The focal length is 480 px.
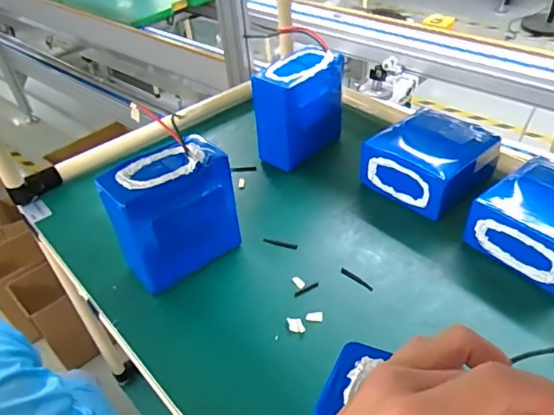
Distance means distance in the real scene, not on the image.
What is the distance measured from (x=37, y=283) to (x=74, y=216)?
0.965 metres

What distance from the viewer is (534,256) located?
1.856ft

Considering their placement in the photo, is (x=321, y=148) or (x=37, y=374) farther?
(x=37, y=374)

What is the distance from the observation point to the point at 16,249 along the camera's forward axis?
5.988 ft

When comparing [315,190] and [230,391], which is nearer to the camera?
[230,391]

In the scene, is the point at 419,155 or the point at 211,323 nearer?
the point at 211,323

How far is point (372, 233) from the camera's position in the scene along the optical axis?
683mm

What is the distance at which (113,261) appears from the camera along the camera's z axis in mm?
669

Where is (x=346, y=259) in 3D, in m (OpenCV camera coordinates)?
(0.093, 0.070, 0.645)

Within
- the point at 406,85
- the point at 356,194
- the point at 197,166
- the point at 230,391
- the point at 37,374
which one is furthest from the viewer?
the point at 406,85

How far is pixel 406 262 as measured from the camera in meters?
0.633

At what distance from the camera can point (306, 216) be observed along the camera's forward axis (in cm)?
73.1

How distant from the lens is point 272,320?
0.571 m

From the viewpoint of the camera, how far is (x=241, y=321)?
0.574 meters

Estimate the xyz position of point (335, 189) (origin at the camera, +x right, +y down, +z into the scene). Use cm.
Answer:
(9.5, -2.8, 79.4)

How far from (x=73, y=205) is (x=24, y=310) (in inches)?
37.06

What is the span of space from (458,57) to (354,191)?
857 mm

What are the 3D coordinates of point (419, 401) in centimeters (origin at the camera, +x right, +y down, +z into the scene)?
(5.9, 8.0, 19.2)

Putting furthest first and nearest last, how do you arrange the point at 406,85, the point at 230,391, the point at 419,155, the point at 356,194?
the point at 406,85
the point at 356,194
the point at 419,155
the point at 230,391

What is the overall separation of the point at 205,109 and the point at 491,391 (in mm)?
818

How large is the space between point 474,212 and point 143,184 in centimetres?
40.6

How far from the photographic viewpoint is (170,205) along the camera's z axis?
562 mm

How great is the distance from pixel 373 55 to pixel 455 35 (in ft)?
0.798
